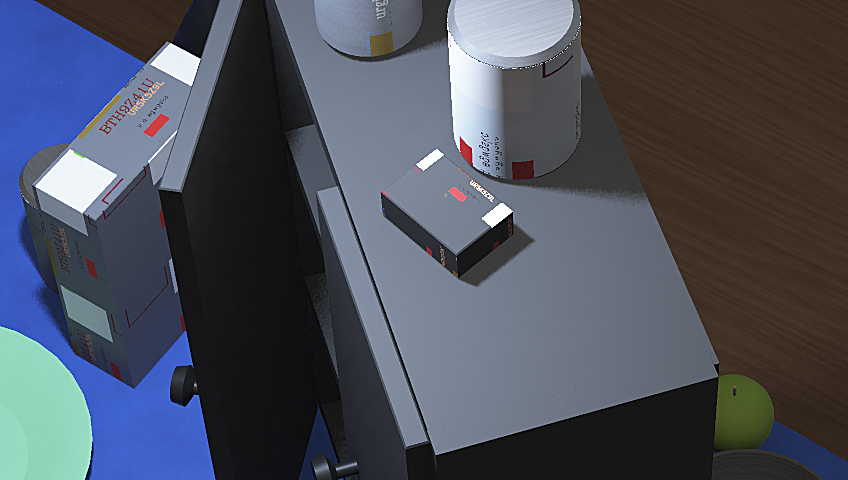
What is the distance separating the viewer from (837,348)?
3.12 meters

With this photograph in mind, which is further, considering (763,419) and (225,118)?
(763,419)

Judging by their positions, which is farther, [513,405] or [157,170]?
[157,170]

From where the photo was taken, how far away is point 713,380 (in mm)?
1573

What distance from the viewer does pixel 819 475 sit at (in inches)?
83.92

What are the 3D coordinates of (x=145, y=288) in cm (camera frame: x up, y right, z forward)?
(-3.6, -20.8, 214.2)

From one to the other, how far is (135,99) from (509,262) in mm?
546

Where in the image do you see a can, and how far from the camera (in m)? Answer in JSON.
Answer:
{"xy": [515, 84], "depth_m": 1.582}

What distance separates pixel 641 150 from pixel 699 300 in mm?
218

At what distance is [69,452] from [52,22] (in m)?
0.44

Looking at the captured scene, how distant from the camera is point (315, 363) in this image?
2.12 metres

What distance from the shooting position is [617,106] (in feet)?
10.91

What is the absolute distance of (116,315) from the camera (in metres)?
2.12

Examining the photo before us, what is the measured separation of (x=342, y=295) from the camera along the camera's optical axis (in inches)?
65.50

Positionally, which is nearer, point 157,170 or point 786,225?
point 157,170

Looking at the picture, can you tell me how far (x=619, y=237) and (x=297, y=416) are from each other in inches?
21.04

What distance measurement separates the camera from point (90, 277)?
2103 millimetres

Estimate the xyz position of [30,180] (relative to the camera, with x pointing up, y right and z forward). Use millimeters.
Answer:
(45, -298, 2173)
